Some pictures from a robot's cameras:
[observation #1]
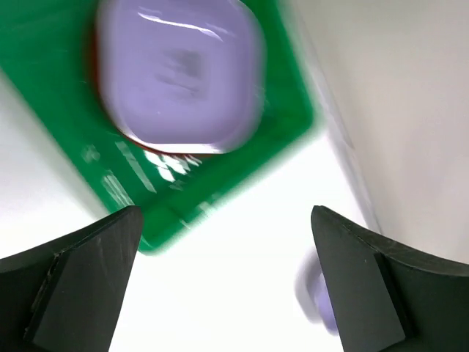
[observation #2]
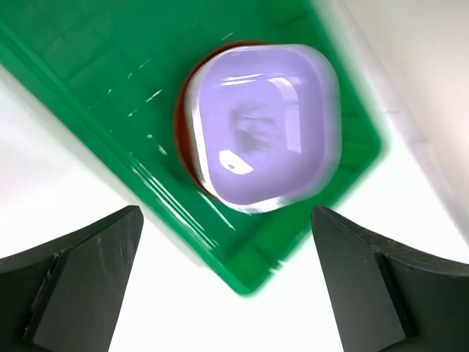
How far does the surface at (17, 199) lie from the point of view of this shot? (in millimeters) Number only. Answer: 263
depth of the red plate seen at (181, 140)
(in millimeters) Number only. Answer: 284
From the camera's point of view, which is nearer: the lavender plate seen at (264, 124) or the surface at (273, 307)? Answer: lavender plate seen at (264, 124)
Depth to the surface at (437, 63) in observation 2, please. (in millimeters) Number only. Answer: 332
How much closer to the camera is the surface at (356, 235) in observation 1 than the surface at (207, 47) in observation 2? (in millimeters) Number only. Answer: 209
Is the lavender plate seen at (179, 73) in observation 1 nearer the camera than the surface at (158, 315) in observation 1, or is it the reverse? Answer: lavender plate seen at (179, 73) in observation 1
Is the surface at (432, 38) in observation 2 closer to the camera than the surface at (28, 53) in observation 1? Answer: no
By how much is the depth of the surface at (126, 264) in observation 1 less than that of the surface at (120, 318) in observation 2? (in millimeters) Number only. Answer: 189
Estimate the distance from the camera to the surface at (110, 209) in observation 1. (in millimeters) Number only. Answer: 290
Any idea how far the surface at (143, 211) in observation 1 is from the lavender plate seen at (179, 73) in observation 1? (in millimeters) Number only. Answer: 147
